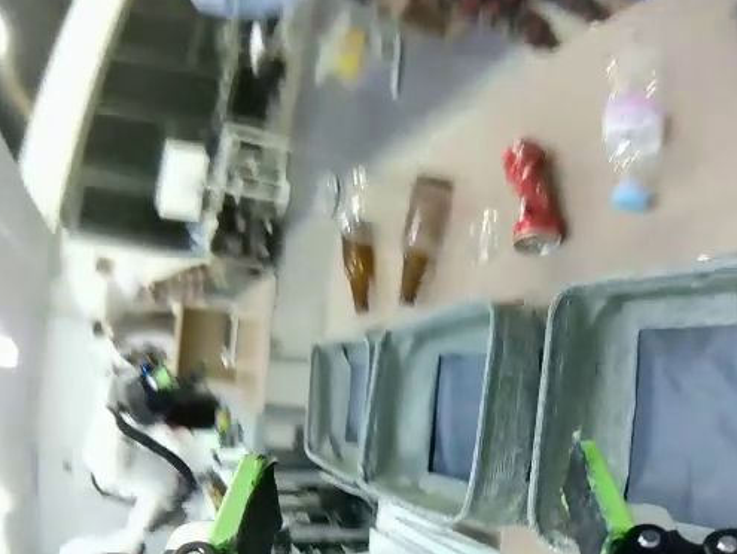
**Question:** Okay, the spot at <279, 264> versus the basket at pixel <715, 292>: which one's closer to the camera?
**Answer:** The basket at pixel <715, 292>.

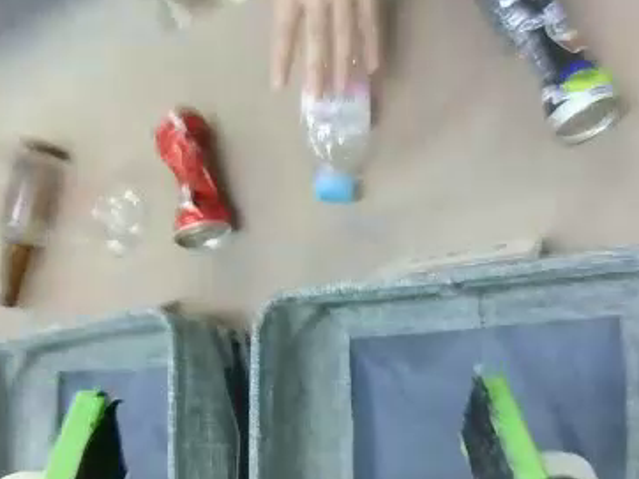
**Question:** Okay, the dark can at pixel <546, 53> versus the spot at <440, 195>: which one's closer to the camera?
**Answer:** The dark can at pixel <546, 53>.

